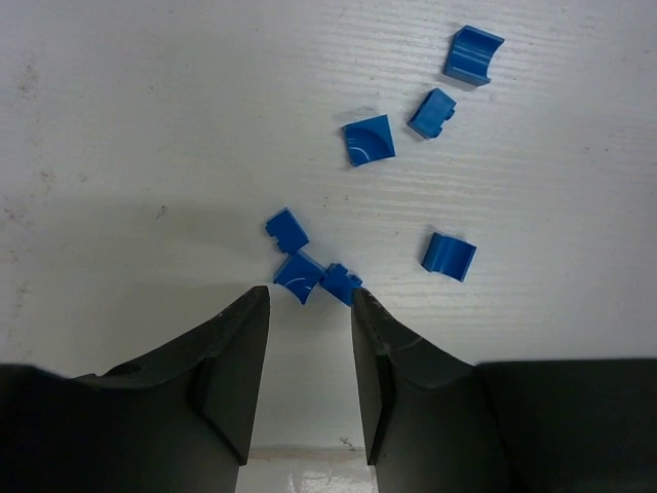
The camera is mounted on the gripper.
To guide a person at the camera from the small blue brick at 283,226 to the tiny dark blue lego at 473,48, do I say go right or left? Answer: Right
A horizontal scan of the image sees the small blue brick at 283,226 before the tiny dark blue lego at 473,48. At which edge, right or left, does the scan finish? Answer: Right
